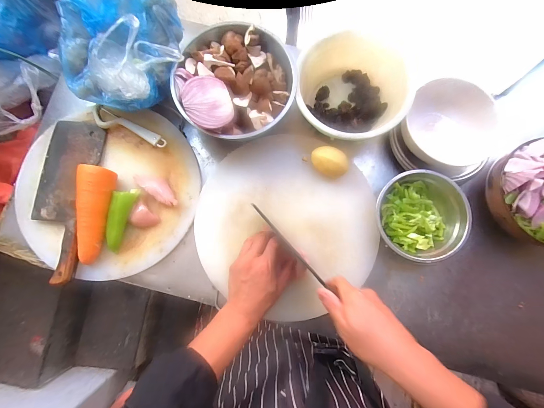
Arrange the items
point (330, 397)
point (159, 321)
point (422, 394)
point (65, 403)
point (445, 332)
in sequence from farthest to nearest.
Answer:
point (159, 321) → point (65, 403) → point (445, 332) → point (330, 397) → point (422, 394)

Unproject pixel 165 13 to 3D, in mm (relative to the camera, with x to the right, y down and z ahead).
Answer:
(-199, -356, 447)

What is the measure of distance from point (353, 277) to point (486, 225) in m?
0.287

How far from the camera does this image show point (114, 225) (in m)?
0.456

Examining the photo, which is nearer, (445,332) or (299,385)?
(299,385)

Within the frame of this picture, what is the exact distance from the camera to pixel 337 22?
0.639m

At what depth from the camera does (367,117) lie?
0.513 meters

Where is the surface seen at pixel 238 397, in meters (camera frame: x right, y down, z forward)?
(-0.065, 0.372, 0.461)

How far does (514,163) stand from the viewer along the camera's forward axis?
0.441 m

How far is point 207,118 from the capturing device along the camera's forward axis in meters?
0.417

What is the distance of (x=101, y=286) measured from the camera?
107.2cm

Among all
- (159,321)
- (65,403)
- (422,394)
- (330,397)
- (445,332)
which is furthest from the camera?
(159,321)

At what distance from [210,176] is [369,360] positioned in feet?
1.375

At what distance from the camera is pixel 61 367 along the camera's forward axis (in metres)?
0.986

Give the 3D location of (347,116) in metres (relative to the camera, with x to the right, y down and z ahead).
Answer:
(0.161, -0.186, 0.509)

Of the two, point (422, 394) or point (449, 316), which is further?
point (449, 316)

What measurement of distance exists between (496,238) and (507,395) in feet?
4.380

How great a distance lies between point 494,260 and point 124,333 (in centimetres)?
131.1

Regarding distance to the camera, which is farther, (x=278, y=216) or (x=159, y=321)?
(x=159, y=321)

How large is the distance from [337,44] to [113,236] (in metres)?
0.602

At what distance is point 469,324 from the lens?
0.478 m

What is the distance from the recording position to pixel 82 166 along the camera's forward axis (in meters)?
0.446

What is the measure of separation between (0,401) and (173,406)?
1.027 metres
